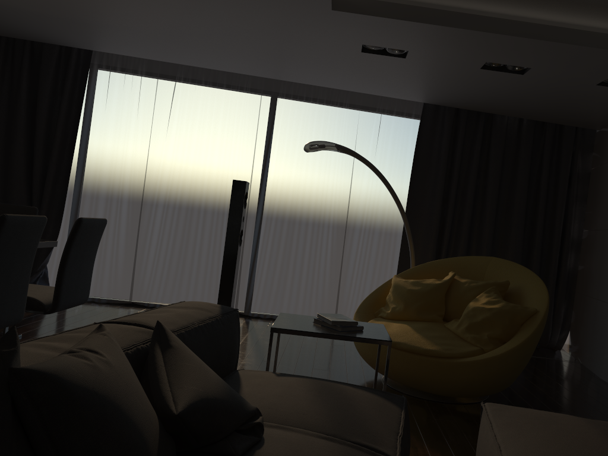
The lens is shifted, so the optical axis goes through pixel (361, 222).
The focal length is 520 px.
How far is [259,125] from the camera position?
5.72 m

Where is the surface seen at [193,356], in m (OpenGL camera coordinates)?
(-0.51, -0.40, -1.58)

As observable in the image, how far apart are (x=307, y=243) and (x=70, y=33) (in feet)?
9.72

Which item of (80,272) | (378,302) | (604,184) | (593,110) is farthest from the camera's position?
(604,184)

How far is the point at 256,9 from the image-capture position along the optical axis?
3.57m

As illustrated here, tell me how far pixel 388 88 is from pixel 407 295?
2150 millimetres

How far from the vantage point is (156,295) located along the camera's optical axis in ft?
18.3

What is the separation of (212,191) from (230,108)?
0.91 m

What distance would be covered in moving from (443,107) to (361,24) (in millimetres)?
2253

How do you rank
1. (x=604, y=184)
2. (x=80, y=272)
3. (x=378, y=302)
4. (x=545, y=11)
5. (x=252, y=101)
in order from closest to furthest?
(x=80, y=272), (x=545, y=11), (x=378, y=302), (x=604, y=184), (x=252, y=101)

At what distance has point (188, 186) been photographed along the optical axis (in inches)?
221

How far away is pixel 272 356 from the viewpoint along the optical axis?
165 inches

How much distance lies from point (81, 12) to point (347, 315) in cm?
381

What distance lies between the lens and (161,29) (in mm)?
4217

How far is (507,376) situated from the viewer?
10.8 feet

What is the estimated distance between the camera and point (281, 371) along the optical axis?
3801 millimetres

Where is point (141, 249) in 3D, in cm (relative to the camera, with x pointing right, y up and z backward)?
(-234, -28, -555)

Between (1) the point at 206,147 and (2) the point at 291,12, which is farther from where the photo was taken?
(1) the point at 206,147

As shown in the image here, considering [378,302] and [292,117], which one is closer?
[378,302]

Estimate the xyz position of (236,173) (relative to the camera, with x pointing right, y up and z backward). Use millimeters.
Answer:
(-1362, 543, -5701)

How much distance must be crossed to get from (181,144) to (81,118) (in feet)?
3.34

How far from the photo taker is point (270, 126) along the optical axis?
5758 millimetres

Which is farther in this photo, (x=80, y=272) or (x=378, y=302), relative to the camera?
(x=378, y=302)
